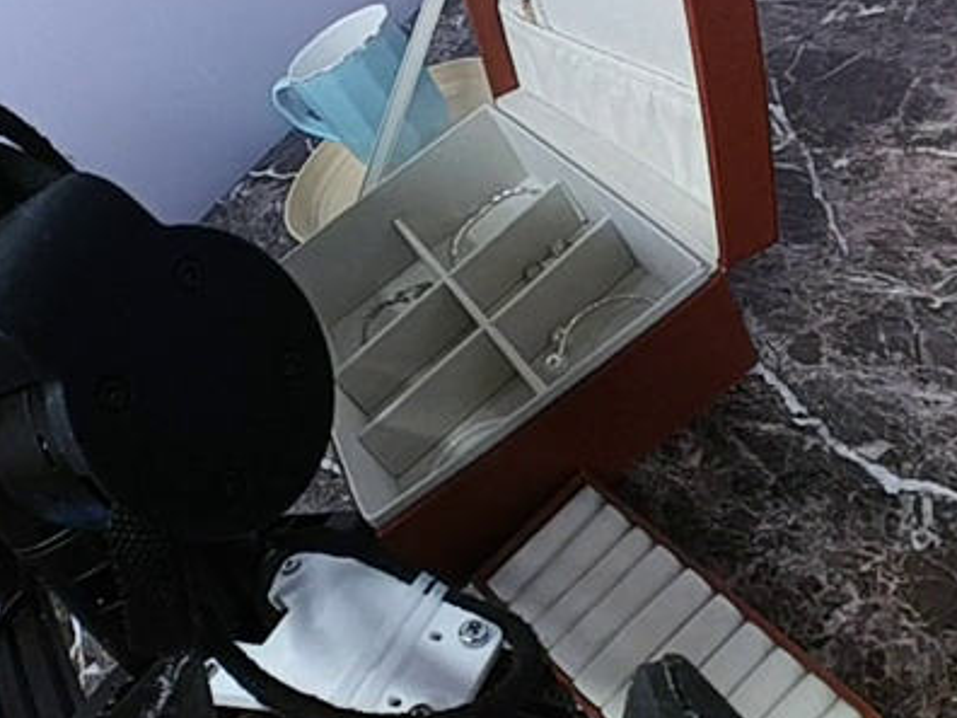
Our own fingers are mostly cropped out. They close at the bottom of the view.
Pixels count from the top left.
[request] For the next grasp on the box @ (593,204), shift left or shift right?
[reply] right
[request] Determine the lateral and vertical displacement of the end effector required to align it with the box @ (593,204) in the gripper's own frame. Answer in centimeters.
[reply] 8.7 to the right and 5.6 down
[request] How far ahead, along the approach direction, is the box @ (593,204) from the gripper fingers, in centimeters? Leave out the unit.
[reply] 32.7
